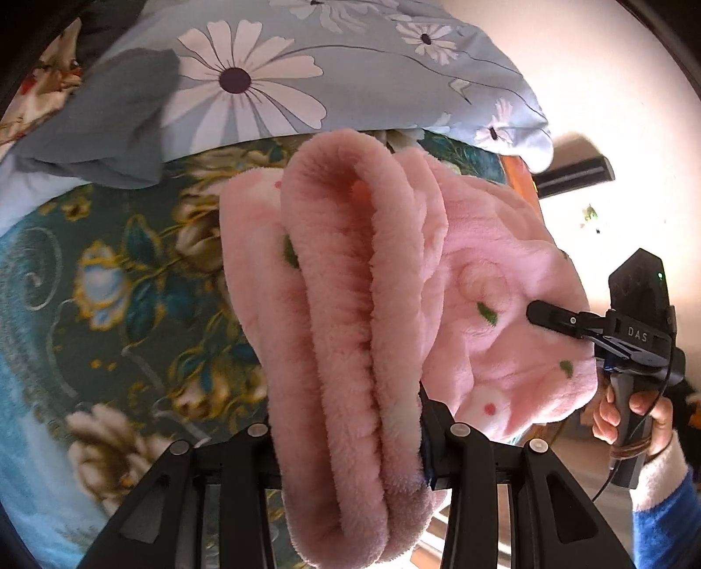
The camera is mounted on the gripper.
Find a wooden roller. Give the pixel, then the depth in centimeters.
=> No wooden roller in view.
